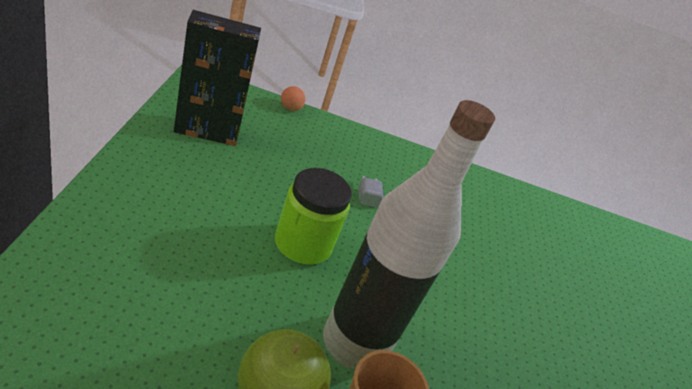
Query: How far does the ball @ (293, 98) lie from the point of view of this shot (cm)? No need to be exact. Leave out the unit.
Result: 88
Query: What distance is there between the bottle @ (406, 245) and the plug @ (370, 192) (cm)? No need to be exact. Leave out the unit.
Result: 31
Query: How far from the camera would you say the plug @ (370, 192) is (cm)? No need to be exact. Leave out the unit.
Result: 77
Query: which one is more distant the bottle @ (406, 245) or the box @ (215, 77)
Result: box
